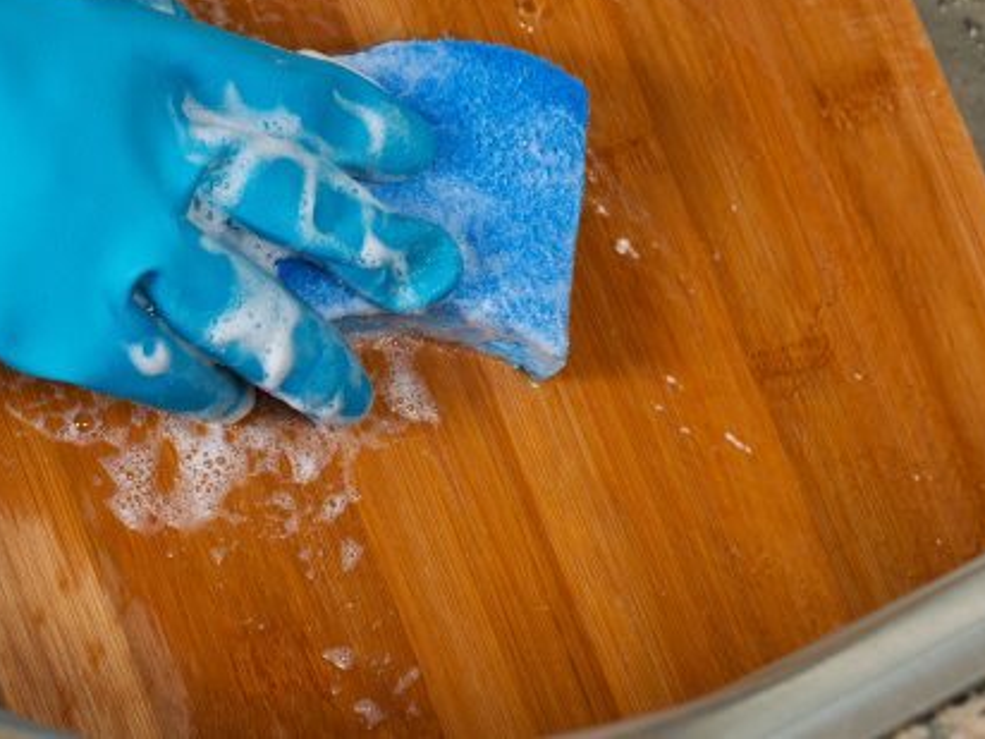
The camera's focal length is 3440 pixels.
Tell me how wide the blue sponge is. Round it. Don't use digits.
eight centimetres

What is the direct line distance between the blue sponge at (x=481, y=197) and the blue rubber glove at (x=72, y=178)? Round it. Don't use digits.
twelve centimetres

